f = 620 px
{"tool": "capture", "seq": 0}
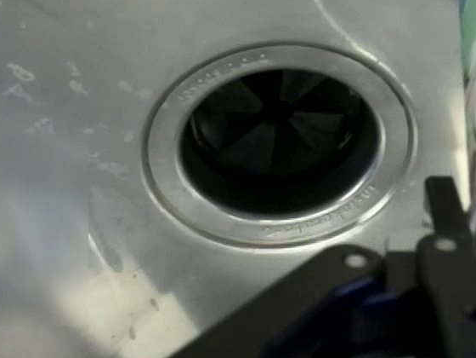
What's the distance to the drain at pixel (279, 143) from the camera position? approx. 30.8 centimeters
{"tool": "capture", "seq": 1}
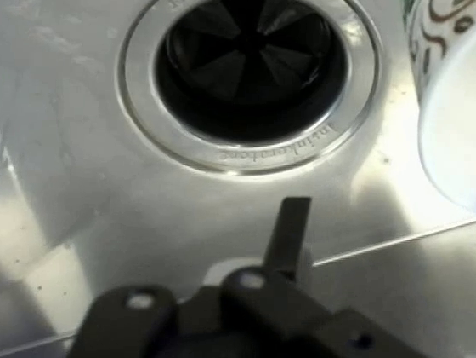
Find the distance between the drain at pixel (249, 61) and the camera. approx. 32.0 centimeters
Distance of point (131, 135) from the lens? approx. 31.2 centimeters
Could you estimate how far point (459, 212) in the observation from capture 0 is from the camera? approx. 13.9 centimeters
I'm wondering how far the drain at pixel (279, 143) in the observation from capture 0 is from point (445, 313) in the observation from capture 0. approx. 21.8 centimeters
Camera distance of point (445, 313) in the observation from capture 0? approx. 9.4 centimeters
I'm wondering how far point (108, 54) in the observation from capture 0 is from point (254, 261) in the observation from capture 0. approx. 13.6 centimeters
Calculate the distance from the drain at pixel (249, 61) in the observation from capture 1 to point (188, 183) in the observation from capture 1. approx. 7.2 centimeters
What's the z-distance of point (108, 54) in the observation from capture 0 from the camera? approx. 23.7 centimeters
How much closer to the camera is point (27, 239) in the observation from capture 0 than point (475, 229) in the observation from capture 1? 6.7 centimeters
